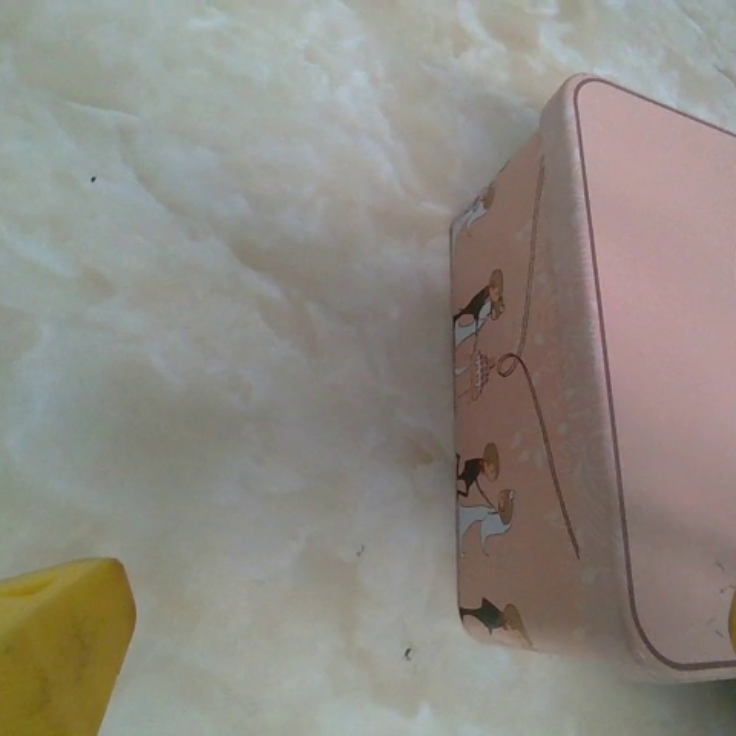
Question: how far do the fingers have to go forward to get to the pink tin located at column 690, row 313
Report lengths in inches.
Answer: 3.9 inches

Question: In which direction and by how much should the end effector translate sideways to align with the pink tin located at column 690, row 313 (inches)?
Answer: Right 3.0 inches

